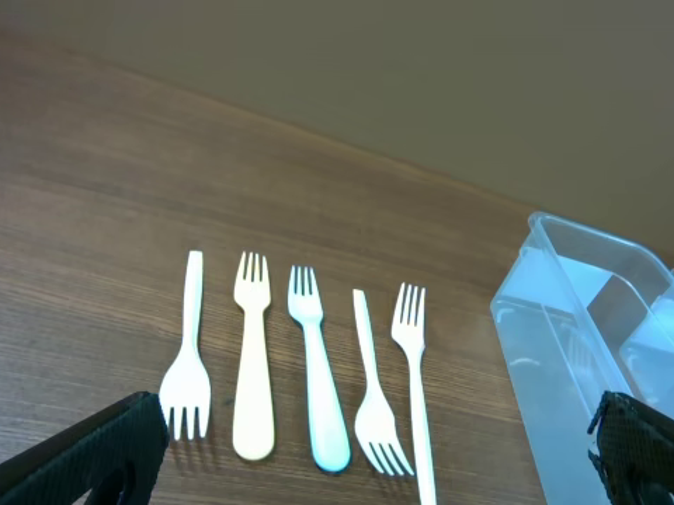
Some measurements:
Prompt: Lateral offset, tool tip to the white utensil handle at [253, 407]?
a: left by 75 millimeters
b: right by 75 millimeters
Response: a

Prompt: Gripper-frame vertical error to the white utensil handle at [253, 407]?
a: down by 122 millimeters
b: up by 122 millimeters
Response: a

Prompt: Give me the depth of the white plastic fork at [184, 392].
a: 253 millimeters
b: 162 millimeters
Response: a

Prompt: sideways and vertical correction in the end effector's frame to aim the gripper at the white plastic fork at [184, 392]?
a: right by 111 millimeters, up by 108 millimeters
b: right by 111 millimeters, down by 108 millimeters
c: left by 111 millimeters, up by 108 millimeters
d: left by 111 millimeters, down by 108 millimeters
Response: d

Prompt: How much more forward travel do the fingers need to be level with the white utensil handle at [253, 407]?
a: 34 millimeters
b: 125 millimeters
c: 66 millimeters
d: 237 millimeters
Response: b

